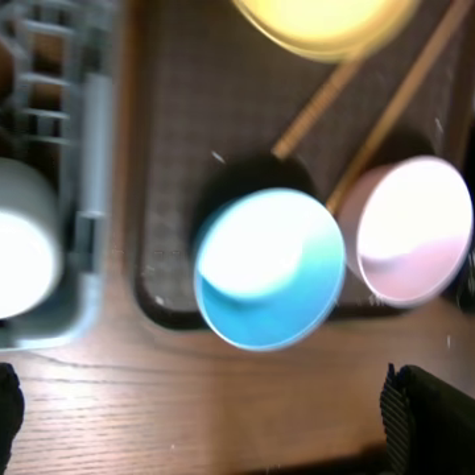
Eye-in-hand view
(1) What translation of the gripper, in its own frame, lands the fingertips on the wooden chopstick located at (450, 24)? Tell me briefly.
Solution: Go 216 mm right, 77 mm up and 339 mm forward.
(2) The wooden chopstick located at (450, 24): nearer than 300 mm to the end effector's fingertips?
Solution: No
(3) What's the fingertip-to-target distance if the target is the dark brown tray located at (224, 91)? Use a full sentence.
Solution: The distance separating the dark brown tray located at (224, 91) from the fingertips is 260 mm.
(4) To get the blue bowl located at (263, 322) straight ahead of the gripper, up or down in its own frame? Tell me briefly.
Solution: The gripper should go down.
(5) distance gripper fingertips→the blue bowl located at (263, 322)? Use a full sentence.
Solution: The blue bowl located at (263, 322) is located 255 mm from the end effector's fingertips.
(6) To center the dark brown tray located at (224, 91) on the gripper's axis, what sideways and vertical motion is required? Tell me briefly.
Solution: Shift 18 mm right and 30 mm up.
